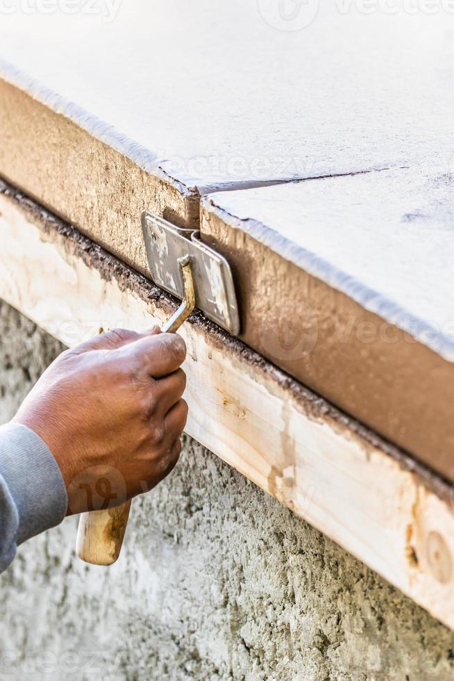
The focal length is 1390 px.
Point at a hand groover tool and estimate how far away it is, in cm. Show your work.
Position in the image: (193, 289)
Opposite edges: (96, 564), (198, 233)
Size in the image = sqrt((198 - 96)^2 + (564 - 233)^2) = 346 px
True size: about 22.5 cm
Depth = focal length * true size / size in the image = 1390 * 22.5 / 346 = 90.4 cm
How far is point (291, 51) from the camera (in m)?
1.20
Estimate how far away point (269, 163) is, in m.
0.94
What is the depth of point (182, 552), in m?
1.10
